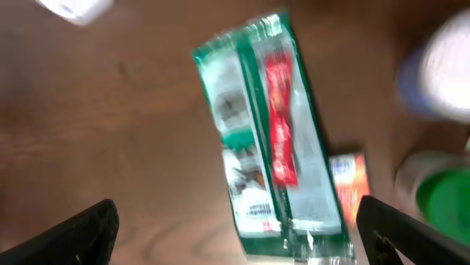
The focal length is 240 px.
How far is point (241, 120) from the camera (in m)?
0.296
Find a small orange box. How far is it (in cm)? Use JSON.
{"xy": [349, 183], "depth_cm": 26.2}
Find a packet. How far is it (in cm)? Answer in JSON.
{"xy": [265, 132], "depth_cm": 28.8}
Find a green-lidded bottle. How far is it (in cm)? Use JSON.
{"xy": [444, 199], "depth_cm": 19.2}
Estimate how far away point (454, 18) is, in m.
0.248
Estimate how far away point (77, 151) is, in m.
0.429
